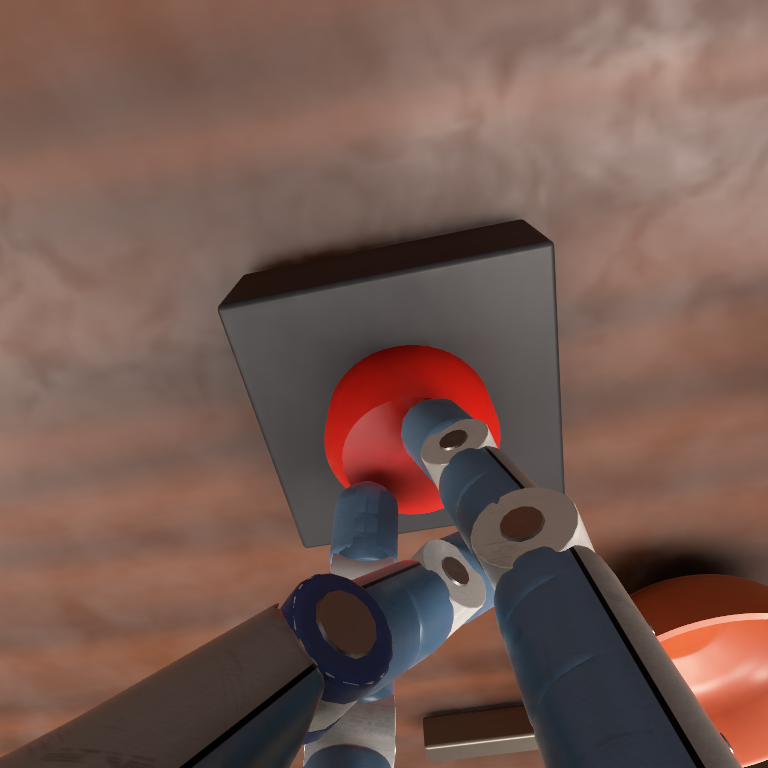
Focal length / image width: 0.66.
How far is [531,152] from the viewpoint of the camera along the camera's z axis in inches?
6.64

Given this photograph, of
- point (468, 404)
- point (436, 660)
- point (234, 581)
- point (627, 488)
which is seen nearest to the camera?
point (468, 404)

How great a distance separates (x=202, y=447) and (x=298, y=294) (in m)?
0.10

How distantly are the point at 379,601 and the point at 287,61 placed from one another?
153 millimetres

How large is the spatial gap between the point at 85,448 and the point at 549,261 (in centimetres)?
19.8

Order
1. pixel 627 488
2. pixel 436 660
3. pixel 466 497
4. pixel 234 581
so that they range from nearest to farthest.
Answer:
pixel 466 497 < pixel 627 488 < pixel 234 581 < pixel 436 660

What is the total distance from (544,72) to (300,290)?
0.10m

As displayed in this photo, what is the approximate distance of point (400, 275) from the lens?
15.0 cm

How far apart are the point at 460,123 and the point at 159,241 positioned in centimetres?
10.9

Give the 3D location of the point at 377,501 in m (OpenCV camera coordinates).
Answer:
(-0.002, 0.032, 0.143)

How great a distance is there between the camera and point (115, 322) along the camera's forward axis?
0.19 meters

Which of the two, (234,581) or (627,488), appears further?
(234,581)

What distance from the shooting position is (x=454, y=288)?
0.15 metres

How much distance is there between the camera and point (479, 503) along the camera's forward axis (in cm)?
9.2

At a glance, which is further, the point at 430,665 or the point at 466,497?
the point at 430,665

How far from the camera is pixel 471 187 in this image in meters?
0.17

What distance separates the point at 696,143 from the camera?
0.17 m

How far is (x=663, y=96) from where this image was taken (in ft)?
0.53

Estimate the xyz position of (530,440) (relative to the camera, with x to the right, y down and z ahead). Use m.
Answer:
(0.050, 0.019, 0.176)

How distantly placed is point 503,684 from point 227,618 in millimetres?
161

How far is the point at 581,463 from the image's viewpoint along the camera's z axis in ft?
0.74

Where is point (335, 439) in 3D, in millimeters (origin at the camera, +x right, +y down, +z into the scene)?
(-14, 16, 153)
